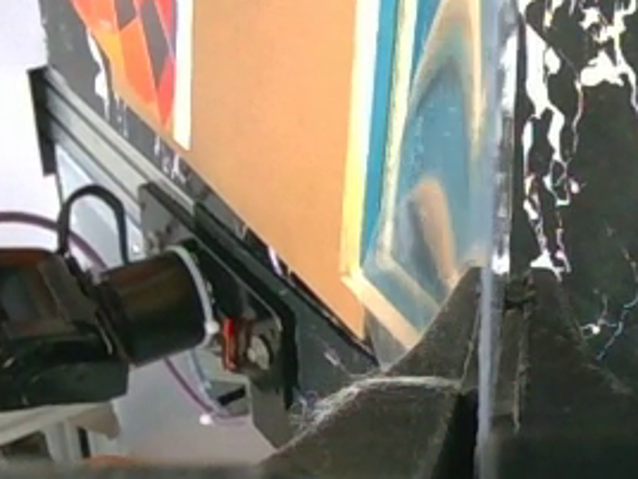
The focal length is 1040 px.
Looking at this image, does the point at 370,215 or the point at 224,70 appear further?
the point at 224,70

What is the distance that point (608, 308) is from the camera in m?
0.345

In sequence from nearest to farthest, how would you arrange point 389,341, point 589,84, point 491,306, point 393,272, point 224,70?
point 491,306
point 589,84
point 393,272
point 389,341
point 224,70

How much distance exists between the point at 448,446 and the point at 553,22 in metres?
0.270

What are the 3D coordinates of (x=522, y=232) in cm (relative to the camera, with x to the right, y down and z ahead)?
(7.5, -0.2, 37.6)

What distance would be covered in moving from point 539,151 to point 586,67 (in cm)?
4.3

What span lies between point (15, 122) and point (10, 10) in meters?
0.094

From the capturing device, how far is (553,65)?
0.335m

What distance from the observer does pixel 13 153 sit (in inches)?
35.77

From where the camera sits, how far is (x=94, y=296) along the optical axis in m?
0.637

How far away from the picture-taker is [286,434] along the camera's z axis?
0.644 metres

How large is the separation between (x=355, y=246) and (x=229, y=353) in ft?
0.751

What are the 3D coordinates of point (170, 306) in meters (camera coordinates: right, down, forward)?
(-0.083, 0.038, 0.647)

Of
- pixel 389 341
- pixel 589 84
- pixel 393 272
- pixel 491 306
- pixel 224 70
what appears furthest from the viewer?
pixel 224 70

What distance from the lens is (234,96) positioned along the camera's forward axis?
0.555 m

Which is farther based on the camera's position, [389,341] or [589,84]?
[389,341]

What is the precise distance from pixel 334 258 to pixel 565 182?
0.179 metres

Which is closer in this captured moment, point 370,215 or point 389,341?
point 370,215

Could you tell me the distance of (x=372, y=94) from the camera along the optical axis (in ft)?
1.343

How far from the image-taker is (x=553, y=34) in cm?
33.1

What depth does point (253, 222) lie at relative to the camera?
579 mm

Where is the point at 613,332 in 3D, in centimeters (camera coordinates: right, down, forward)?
(10.1, 3.3, 34.7)

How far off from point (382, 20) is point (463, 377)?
0.306 metres
